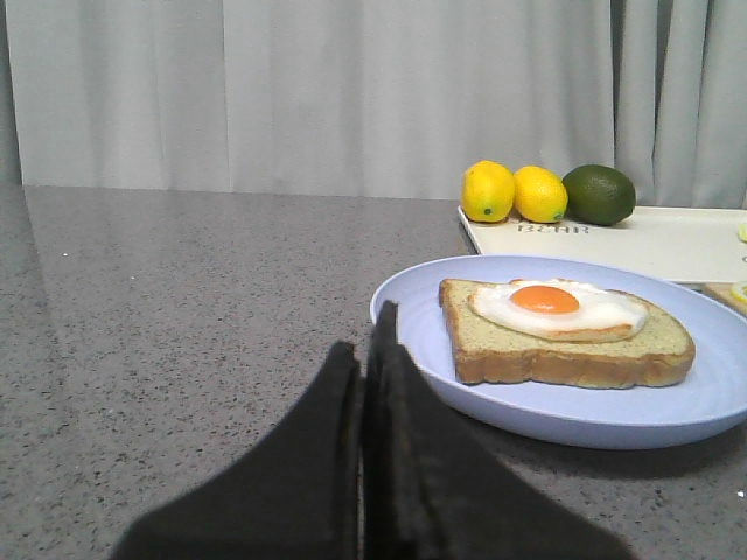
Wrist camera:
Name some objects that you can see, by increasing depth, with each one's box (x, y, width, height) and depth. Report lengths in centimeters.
1. light blue plate: [370, 256, 377, 193]; 30.6 cm
2. toast slice: [439, 279, 257, 109]; 31.8 cm
3. fried egg: [469, 279, 179, 63]; 34.2 cm
4. white cutting board: [458, 206, 289, 83]; 59.2 cm
5. yellow lemon: [461, 160, 54, 63]; 63.4 cm
6. yellow lemon: [515, 166, 53, 57]; 64.4 cm

